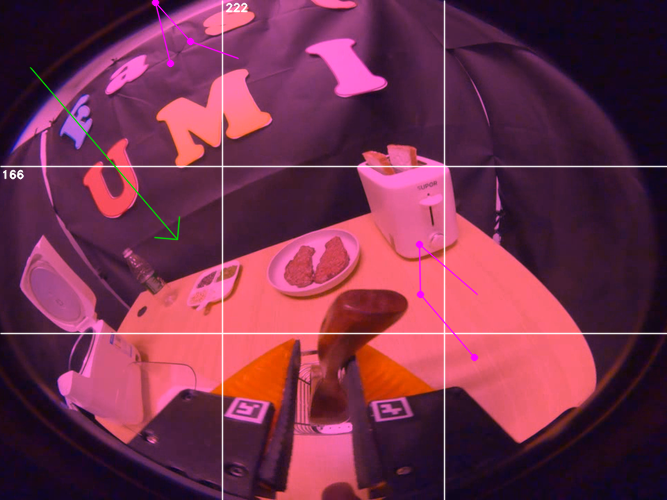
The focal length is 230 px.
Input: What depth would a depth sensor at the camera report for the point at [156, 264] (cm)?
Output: 68.4 cm
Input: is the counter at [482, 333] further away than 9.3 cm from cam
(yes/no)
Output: yes
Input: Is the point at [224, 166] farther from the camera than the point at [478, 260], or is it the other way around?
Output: the point at [224, 166]
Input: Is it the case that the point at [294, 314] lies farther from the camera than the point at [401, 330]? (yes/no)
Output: yes
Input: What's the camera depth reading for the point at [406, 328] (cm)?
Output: 27.3 cm
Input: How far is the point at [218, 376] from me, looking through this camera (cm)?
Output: 27.6 cm
